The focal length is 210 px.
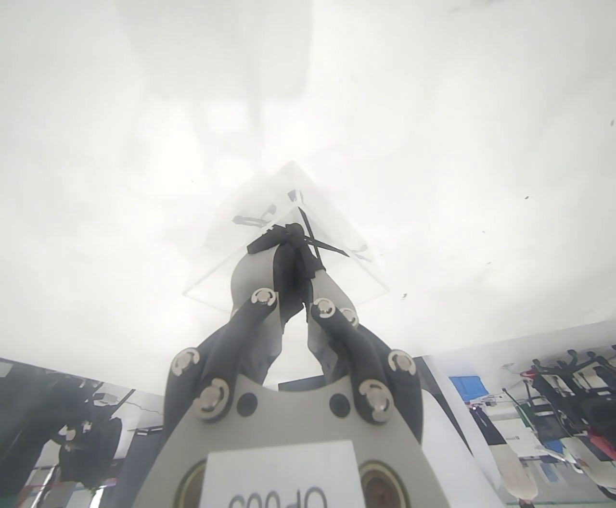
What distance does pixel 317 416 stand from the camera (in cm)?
5.7

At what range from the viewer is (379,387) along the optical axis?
0.062 m

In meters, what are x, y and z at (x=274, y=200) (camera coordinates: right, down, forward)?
(-0.014, -0.033, 0.138)

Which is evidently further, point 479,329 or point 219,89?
point 479,329

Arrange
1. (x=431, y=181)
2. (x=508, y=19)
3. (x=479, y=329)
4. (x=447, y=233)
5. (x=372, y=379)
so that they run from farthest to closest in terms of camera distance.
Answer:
(x=479, y=329) > (x=447, y=233) > (x=431, y=181) > (x=508, y=19) > (x=372, y=379)

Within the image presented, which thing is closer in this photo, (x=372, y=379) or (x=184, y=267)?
(x=372, y=379)

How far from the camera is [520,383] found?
3078mm

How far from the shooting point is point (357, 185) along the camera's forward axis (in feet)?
0.439

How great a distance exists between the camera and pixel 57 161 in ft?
0.378

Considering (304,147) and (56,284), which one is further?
(56,284)

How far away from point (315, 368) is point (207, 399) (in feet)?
1.187

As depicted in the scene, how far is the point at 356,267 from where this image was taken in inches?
7.43

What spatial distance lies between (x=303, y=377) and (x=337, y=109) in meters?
0.430

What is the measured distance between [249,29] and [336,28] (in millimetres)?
34

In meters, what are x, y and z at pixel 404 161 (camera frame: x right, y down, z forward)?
(0.063, -0.053, 0.125)

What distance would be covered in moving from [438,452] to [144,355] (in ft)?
1.553

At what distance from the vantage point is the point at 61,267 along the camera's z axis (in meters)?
0.170

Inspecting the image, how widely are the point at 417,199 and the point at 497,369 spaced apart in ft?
12.409

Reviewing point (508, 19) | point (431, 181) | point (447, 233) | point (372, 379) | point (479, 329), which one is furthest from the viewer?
point (479, 329)

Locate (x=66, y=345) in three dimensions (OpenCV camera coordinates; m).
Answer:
(-0.277, 0.112, 0.259)

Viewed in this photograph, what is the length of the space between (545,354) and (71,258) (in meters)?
3.899

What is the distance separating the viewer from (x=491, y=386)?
123.05 inches

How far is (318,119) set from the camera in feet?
0.351
